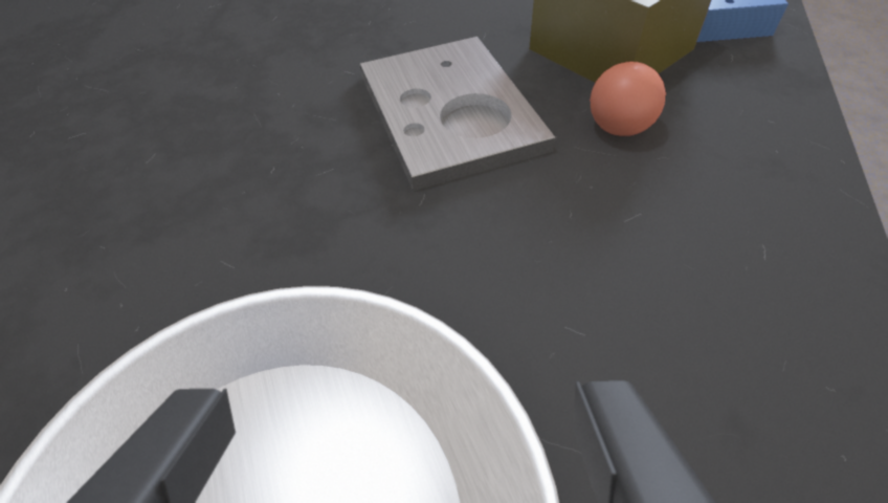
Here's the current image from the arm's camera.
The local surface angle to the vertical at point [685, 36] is 0 deg.
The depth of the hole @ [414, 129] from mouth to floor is 0.4 centimeters.
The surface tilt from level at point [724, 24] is 90 deg.
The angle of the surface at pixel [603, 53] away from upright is 0 deg.
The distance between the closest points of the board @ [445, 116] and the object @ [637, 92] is 2.9 centimeters.
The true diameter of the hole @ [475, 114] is 4.6 centimeters.
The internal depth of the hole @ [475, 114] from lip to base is 0.9 centimeters.
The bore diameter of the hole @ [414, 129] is 1.3 centimeters.
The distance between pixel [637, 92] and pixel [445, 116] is 11.9 centimeters.
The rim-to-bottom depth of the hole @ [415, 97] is 0.4 centimeters.
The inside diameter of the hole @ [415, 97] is 2.1 centimeters.
